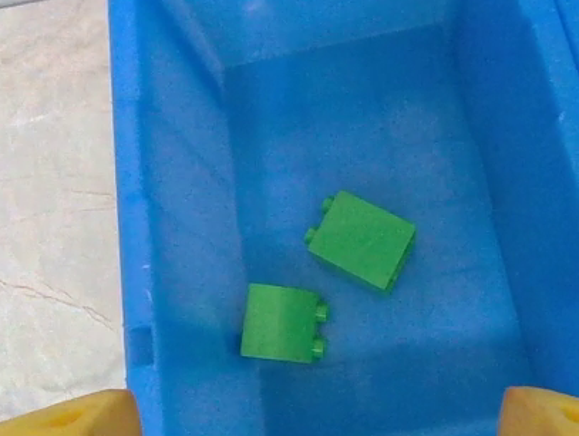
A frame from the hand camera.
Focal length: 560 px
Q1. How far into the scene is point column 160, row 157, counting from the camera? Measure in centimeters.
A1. Maybe 20.4 cm.

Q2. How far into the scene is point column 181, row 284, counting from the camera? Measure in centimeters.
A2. About 19.9 cm from the camera.

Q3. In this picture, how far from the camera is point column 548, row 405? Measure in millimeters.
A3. The depth is 79 mm.

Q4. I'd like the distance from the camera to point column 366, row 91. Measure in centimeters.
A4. About 29.6 cm from the camera.

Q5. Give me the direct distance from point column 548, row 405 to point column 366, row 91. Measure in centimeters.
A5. They're about 23.6 cm apart.

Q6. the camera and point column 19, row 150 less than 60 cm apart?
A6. yes

